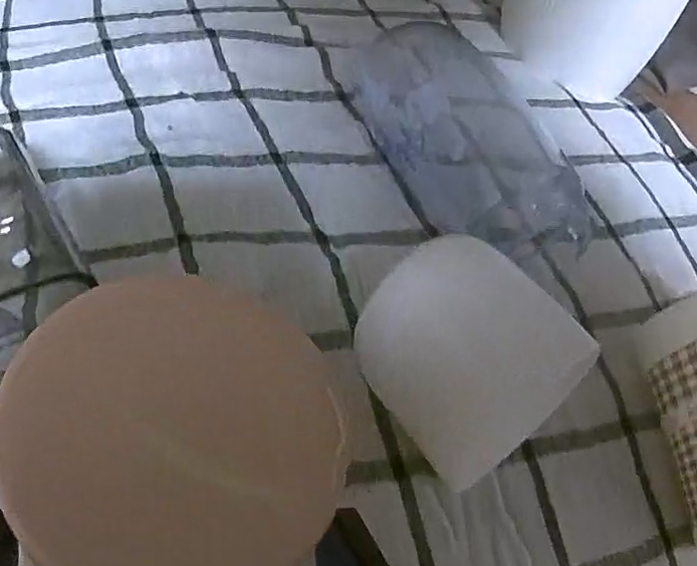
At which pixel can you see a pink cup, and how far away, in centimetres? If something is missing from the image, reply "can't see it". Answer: x=169, y=446, 8.1 cm
